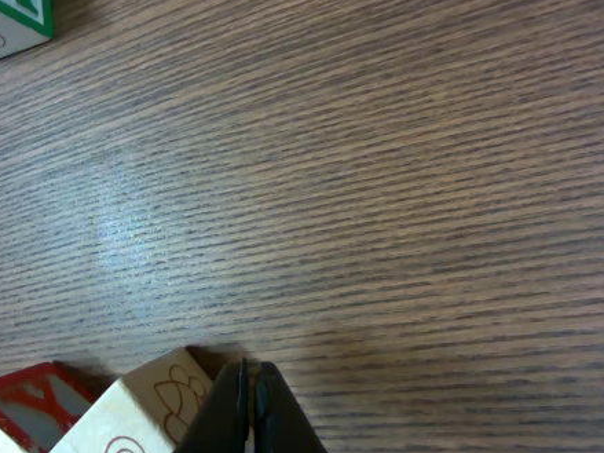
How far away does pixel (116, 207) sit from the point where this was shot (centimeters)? Approx. 13 cm
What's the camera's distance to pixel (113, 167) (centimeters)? Approx. 13 cm
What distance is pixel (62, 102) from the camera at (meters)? Approx. 0.13 m
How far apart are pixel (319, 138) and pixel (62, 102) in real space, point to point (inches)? Approx. 3 in
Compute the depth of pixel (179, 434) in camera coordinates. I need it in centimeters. Approx. 9 cm
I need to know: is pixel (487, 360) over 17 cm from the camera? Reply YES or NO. NO
